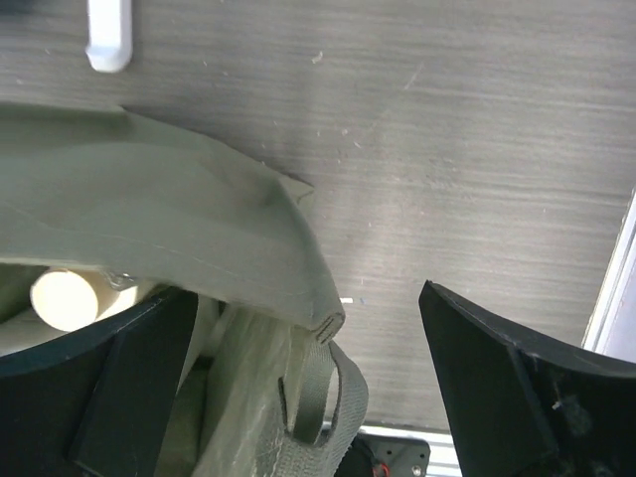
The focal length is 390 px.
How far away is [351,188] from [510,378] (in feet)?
1.06

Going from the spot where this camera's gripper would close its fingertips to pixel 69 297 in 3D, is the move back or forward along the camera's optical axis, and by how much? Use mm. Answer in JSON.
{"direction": "forward", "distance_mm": 118}

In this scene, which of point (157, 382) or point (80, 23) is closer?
point (157, 382)

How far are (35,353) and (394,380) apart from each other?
42.6cm

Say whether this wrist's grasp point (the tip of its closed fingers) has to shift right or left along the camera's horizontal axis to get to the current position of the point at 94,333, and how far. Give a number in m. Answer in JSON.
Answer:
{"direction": "left", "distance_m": 0.049}

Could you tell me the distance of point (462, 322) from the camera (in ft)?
0.36

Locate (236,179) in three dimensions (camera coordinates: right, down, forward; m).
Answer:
(-0.070, -0.058, 0.357)

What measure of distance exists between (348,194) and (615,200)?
271 millimetres

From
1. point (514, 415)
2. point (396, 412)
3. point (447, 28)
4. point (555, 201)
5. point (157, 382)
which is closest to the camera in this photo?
point (514, 415)

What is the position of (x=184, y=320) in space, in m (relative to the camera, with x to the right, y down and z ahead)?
(-0.045, 0.027, 0.136)

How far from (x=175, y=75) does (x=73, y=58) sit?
0.10 meters

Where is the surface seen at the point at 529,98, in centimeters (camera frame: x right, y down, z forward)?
(20.6, -13.7, 36.8)

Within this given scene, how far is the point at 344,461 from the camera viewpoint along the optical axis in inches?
17.26

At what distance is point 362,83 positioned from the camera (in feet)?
1.21

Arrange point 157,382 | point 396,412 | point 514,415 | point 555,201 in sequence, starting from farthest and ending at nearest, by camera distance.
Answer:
point 396,412 > point 555,201 > point 157,382 > point 514,415

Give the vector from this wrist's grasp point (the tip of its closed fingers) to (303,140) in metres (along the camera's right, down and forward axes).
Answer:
(-0.007, -0.119, 0.235)

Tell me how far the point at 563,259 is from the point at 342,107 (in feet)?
0.92

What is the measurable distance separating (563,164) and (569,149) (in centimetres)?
1.5

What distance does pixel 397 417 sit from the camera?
46.7cm

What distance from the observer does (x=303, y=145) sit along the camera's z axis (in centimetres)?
38.6

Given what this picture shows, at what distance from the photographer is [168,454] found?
12.34 inches

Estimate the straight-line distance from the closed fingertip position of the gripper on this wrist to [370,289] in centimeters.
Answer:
28.4

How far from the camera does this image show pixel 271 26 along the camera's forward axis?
1.174 ft

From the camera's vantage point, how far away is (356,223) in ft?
1.33

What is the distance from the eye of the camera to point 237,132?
1.260ft

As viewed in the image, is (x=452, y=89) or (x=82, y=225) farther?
(x=452, y=89)

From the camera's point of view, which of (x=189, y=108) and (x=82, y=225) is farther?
(x=189, y=108)
